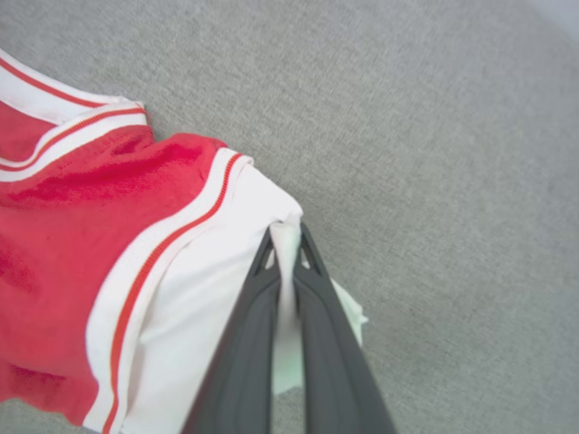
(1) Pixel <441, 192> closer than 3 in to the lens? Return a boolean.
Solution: False
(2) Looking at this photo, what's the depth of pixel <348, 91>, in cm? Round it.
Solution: 18 cm.
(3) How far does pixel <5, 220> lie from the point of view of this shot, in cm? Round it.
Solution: 13 cm.
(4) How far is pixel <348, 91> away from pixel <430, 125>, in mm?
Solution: 58 mm.
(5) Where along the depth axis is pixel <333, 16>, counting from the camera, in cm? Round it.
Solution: 18 cm.
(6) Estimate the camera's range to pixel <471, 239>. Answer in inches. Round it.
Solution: 7 in.
